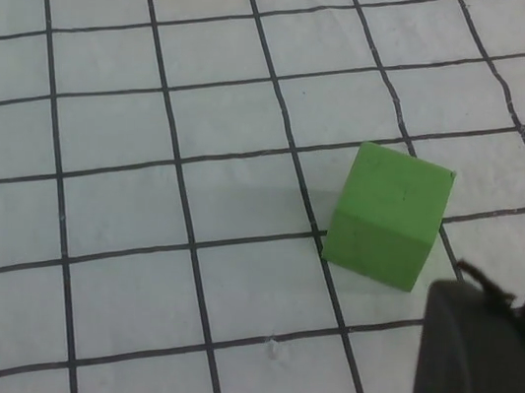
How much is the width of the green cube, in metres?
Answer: 0.035 m.
